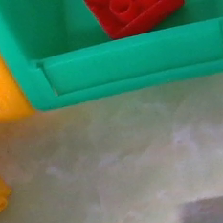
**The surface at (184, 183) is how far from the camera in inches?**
8.1 inches

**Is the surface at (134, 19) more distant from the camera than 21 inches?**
no

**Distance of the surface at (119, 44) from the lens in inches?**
7.2 inches

